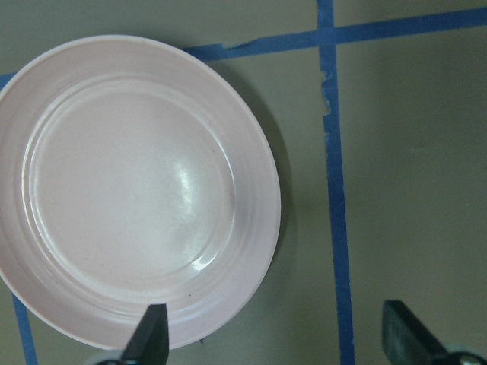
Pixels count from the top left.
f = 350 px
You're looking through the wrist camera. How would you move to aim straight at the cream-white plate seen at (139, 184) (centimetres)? left: 8.5, up: 4.8
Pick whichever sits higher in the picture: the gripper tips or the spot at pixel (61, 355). the gripper tips
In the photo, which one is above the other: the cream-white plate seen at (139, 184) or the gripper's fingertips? the cream-white plate seen at (139, 184)
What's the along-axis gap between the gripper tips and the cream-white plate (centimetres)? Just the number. 8.5
